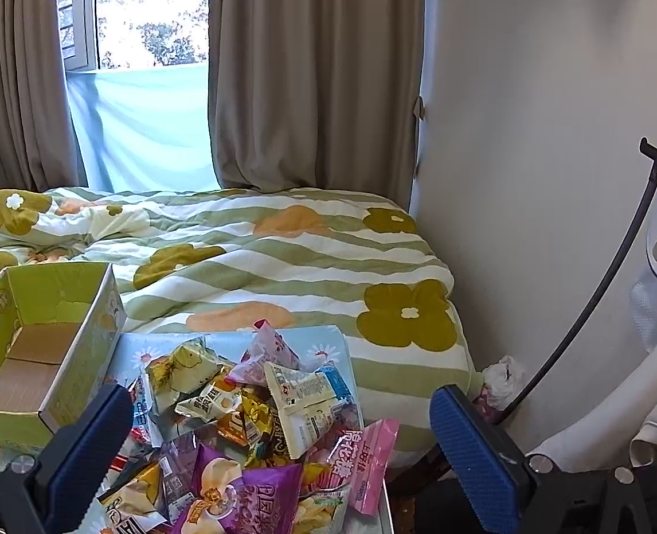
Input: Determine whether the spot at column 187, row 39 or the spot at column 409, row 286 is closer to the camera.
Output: spot at column 409, row 286
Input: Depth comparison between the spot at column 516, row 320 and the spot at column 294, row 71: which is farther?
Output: spot at column 294, row 71
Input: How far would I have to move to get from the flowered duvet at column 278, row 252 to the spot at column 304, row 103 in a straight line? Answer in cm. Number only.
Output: 69.8
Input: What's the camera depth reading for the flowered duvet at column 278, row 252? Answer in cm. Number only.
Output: 106.8
